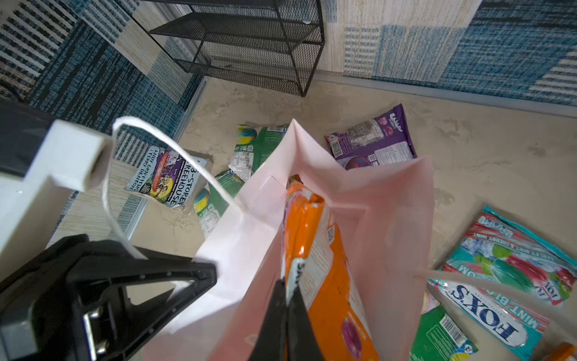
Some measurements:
1. Check if the purple pouch at (371, 137) is closer to camera than the spot at pixel (174, 198). Reply YES or NO.
YES
2. I'm trying to tell which is farther from the camera, the spot at pixel (491, 31) or the flat colourful book at (168, 180).
The flat colourful book at (168, 180) is deeper.
3. is the spot at pixel (464, 238) more distant from the lens than the spot at pixel (107, 233)
Reply YES or NO.
NO
4. how far apart the flat colourful book at (168, 180) and the purple pouch at (371, 137)
Roughly is fine.
~47cm
